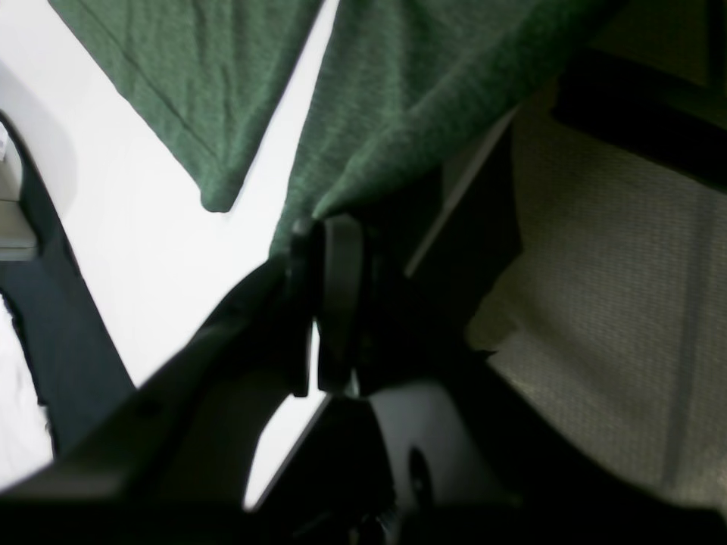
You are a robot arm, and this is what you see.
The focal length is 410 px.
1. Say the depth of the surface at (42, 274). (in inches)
16.6 in, roughly.
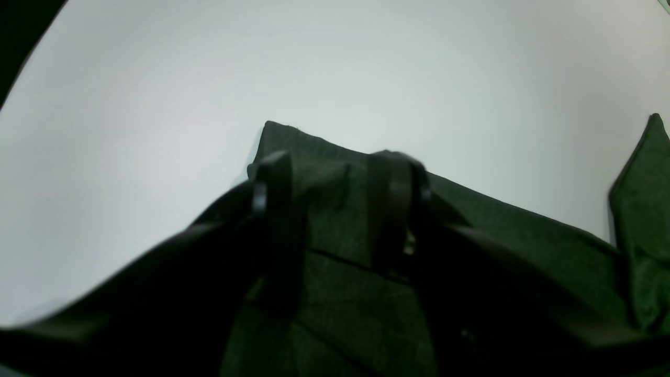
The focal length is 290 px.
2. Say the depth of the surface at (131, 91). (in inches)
6.6 in, roughly.
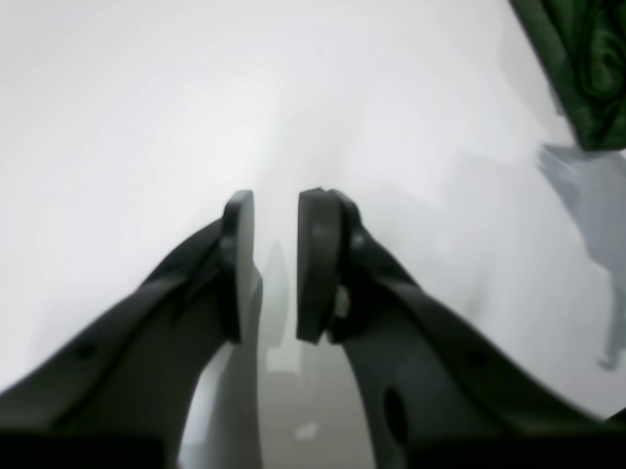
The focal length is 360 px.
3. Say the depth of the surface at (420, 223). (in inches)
7.3 in, roughly.
